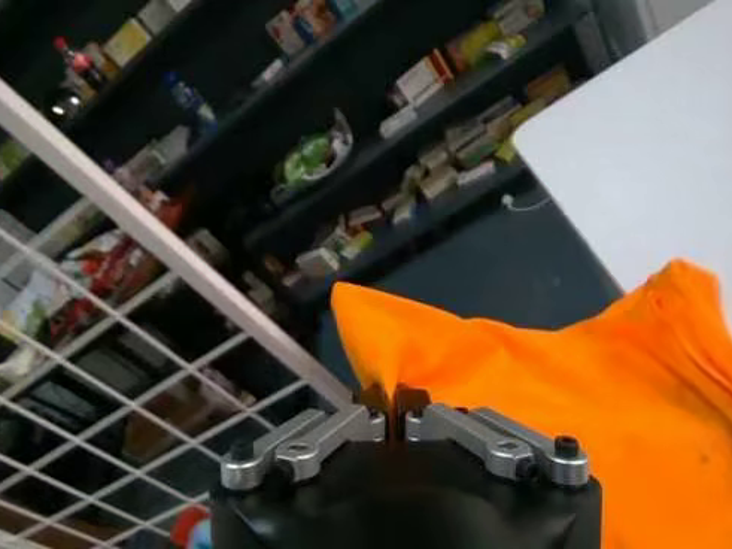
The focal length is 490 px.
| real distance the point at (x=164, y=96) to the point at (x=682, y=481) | 6.1 feet |
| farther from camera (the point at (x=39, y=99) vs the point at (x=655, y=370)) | The point at (x=39, y=99) |
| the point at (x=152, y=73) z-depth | 5.5 feet |
